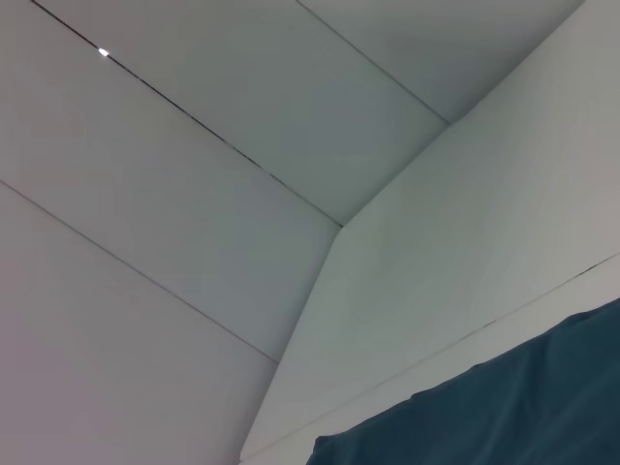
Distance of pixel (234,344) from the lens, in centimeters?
112.2 cm
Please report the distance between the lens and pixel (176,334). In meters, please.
1.080 m
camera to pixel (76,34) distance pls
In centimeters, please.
123.3 cm
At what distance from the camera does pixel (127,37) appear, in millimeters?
1197 mm
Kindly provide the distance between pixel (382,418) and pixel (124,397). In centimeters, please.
54.3 cm
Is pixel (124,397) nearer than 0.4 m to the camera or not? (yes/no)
No
